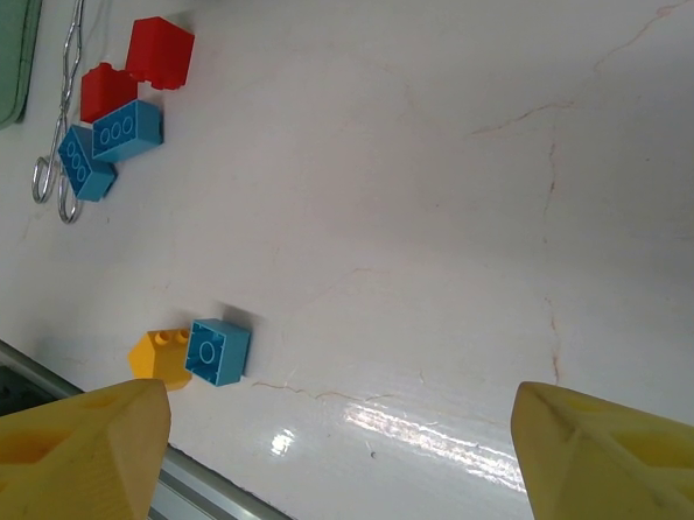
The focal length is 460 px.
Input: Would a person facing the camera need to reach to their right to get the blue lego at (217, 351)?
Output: Yes
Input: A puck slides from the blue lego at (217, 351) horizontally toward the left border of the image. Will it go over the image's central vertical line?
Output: No
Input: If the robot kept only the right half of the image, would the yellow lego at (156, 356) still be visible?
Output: No
